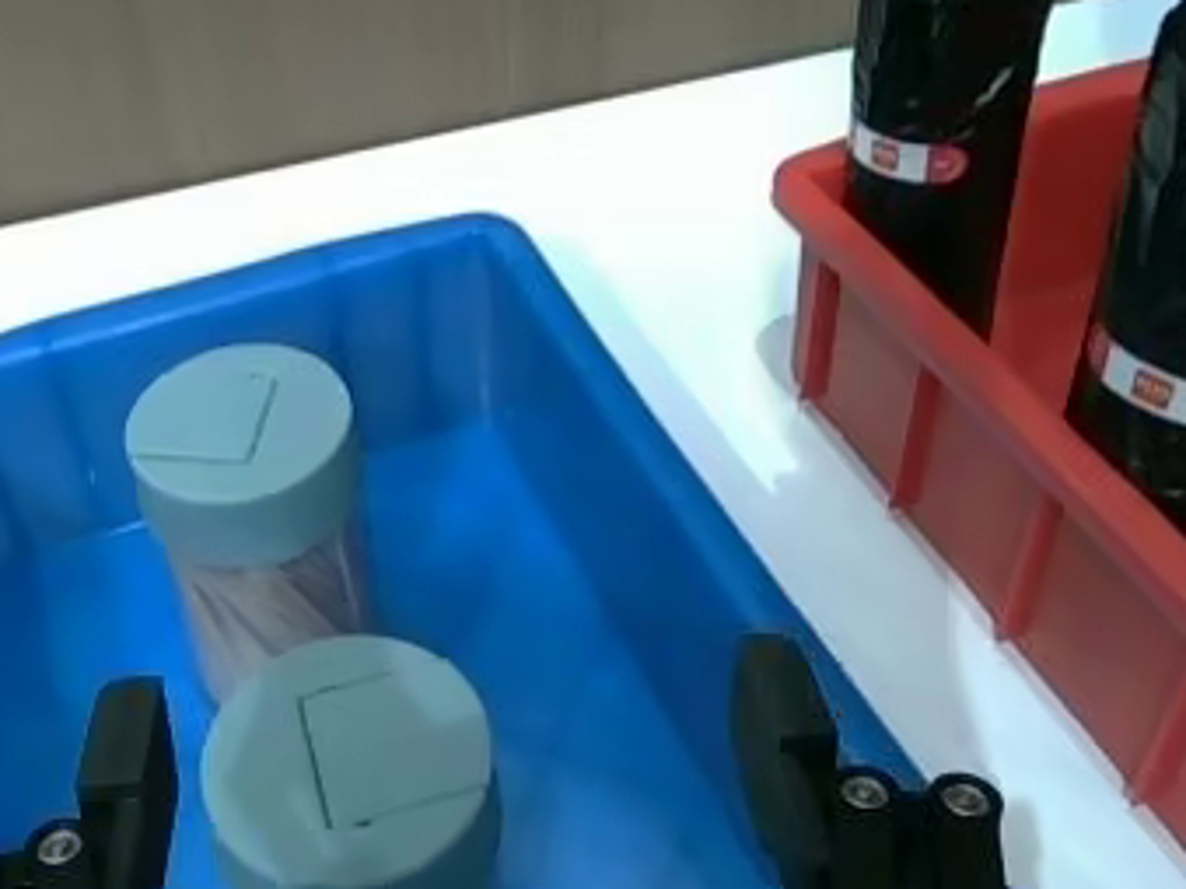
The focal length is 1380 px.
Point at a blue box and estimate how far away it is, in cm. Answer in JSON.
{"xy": [554, 551], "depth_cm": 35.7}
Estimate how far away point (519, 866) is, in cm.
29.2
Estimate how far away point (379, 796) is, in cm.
21.3
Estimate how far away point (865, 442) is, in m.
0.377
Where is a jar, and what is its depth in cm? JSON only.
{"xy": [344, 761], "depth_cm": 21.9}
